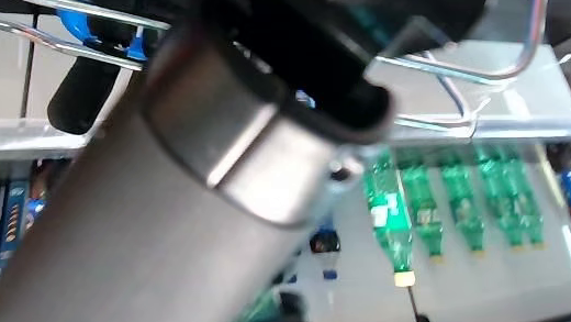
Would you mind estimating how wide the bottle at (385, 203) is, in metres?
Approx. 0.054 metres
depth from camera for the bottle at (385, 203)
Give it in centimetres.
Approx. 50.5 centimetres
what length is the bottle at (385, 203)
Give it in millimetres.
Approx. 185 millimetres
